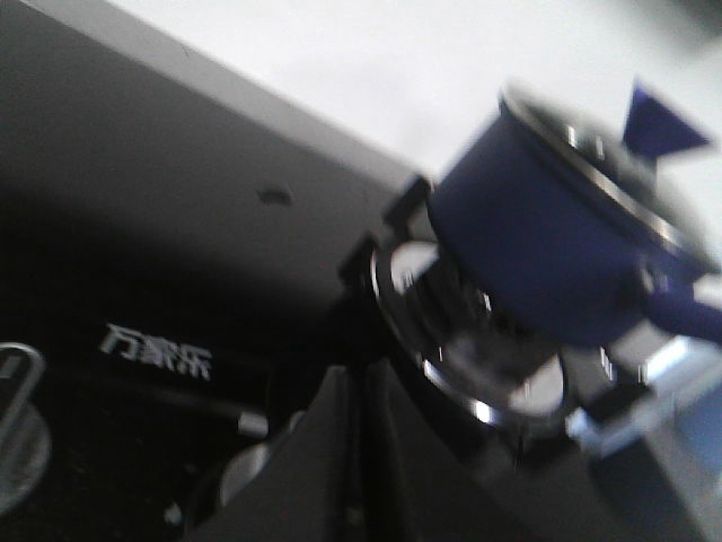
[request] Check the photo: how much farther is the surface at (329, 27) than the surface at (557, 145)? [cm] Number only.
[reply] 23.9
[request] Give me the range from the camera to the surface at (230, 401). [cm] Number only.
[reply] 24.4
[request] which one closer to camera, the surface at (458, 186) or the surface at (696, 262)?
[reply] surface at (696, 262)
